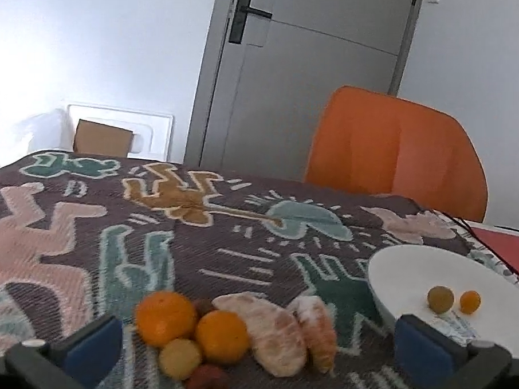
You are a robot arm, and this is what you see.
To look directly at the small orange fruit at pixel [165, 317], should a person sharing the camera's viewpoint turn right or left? left
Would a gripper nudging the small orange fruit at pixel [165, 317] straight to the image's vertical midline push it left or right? right
